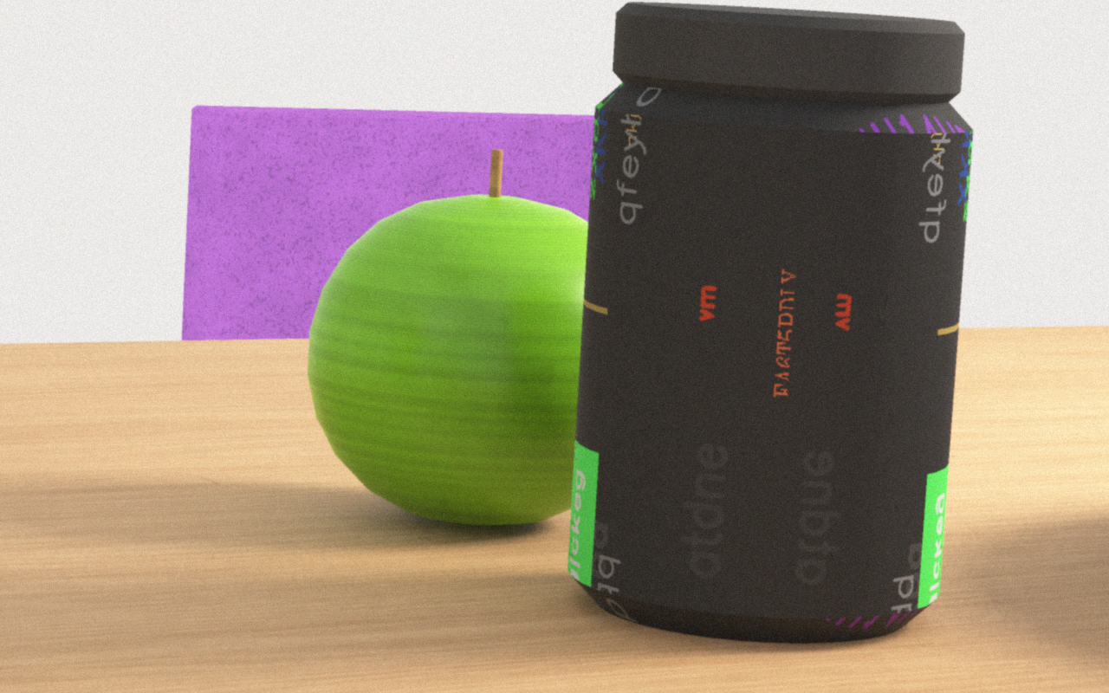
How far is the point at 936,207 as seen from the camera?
0.603 meters

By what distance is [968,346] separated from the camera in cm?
108.7

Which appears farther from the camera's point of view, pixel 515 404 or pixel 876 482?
pixel 515 404

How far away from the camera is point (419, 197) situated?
3588mm

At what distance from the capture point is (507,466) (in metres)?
0.679

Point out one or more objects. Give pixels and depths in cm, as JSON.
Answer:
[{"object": "jar", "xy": [770, 322], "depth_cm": 59.3}]

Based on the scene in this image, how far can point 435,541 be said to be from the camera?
2.254 ft

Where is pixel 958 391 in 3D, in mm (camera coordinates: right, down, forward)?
(119, 13, 973)

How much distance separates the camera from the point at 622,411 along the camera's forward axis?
0.608 m

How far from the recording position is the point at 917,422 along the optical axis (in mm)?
608

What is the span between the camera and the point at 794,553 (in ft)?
1.964

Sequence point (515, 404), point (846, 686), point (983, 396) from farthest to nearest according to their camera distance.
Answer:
1. point (983, 396)
2. point (515, 404)
3. point (846, 686)

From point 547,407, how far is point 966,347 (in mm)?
432

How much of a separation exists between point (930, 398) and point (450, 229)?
123 millimetres

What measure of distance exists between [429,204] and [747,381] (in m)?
0.128

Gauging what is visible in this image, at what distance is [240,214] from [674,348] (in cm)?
290.3

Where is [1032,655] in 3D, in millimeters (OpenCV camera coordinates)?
(88, 57, 609)
